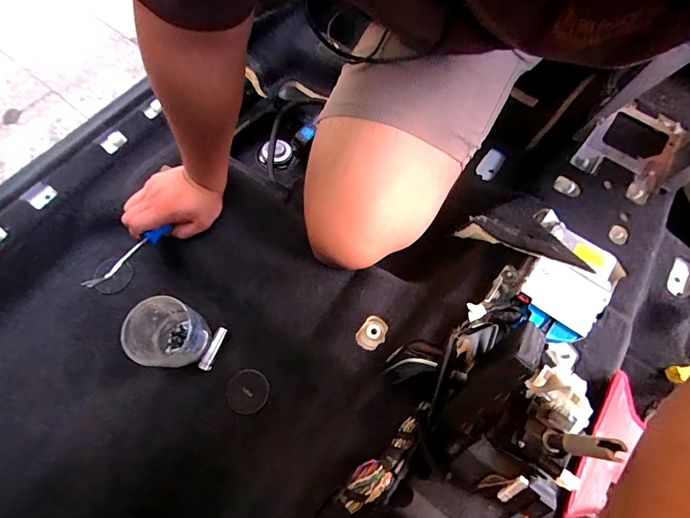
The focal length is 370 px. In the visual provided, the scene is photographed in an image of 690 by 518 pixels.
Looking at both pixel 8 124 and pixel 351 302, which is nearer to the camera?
pixel 351 302

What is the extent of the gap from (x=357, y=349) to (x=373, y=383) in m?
0.053

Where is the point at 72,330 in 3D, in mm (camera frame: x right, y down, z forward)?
(-431, 113, 589)

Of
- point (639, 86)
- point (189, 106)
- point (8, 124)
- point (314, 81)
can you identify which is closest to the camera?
point (189, 106)

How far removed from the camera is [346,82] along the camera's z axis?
501 mm

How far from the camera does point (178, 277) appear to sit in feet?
1.967

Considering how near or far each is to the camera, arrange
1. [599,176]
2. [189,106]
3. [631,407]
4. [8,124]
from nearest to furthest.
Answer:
[189,106] < [631,407] < [599,176] < [8,124]

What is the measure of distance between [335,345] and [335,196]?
204mm

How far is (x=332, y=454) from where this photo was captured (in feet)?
1.466

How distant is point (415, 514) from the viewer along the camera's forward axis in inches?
15.41

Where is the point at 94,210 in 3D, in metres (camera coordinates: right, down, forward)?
(-0.416, -0.081, 0.618)

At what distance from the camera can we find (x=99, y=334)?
0.591 metres

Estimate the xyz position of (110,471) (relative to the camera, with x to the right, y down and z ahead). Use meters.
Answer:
(-0.326, 0.296, 0.517)

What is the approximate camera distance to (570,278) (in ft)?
1.594

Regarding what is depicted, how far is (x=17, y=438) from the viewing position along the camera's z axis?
0.532m

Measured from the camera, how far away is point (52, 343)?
0.576 m

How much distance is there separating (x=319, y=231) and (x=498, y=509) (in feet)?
1.191

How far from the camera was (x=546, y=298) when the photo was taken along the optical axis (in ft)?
1.560

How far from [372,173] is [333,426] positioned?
0.322 m

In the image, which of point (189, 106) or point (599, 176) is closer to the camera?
point (189, 106)

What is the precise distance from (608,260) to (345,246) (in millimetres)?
367

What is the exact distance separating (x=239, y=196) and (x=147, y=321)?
24.2 cm
